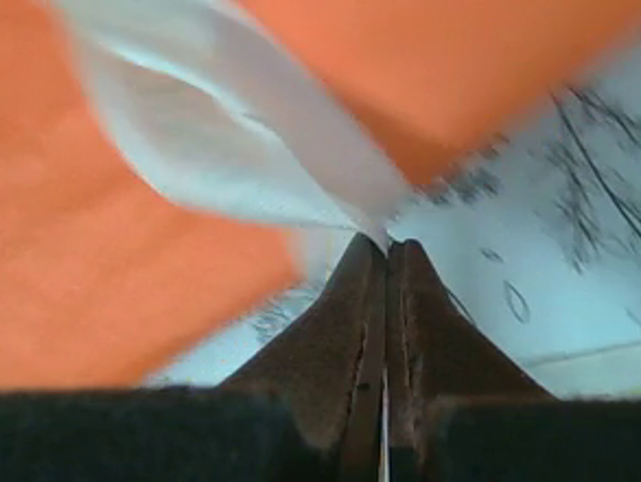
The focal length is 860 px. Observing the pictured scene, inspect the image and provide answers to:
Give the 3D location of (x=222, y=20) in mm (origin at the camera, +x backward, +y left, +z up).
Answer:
(-165, 19, 42)

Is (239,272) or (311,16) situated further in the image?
(239,272)

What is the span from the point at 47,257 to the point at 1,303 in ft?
0.06

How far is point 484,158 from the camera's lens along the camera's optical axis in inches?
6.70

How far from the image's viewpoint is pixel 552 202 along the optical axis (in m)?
0.17

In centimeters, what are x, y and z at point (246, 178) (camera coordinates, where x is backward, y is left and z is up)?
(-16.8, 1.4, 1.2)

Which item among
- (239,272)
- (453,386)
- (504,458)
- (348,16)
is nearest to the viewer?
(504,458)

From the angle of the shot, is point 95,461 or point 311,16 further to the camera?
point 311,16

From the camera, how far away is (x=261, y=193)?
0.17 metres

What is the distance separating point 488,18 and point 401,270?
0.06 meters

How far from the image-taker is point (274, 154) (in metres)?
0.17

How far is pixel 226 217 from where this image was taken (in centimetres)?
18.7

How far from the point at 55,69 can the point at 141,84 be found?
2.5 centimetres

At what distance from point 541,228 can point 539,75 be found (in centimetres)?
3.1

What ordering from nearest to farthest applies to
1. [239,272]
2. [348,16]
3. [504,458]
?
1. [504,458]
2. [348,16]
3. [239,272]

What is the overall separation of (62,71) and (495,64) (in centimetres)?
8.9

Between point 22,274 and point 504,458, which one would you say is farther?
point 22,274

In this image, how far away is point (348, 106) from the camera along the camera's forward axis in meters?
0.17

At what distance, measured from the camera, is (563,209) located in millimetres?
168

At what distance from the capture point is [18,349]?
21.5cm

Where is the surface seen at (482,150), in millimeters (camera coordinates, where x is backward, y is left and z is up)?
(-170, -32, 18)

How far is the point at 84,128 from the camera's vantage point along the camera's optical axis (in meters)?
0.19
